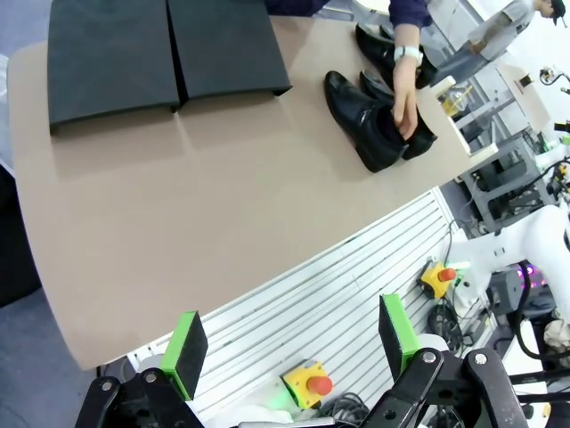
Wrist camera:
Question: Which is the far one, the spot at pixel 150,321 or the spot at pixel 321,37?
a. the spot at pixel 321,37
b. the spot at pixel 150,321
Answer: a.

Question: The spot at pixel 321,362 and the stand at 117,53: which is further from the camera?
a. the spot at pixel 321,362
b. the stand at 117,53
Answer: a.

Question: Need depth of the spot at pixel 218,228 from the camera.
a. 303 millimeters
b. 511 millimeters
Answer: b.

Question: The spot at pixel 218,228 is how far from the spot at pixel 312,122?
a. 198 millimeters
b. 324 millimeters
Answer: b.

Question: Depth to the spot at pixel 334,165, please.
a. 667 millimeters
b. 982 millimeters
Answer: a.

